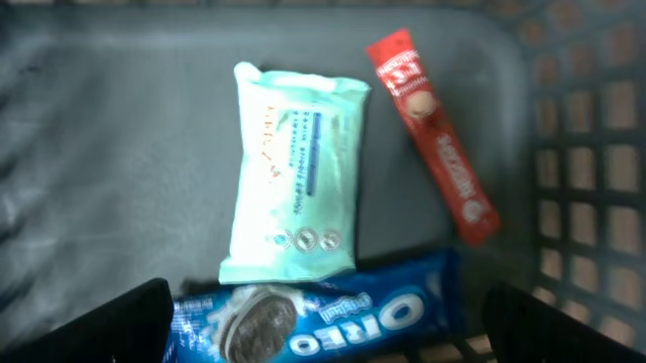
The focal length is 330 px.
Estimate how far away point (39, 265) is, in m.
0.195
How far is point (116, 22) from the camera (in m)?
0.192
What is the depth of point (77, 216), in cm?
19.7
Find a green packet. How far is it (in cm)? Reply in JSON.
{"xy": [301, 109], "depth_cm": 18.9}
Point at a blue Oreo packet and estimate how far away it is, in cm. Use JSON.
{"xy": [359, 312], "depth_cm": 20.0}
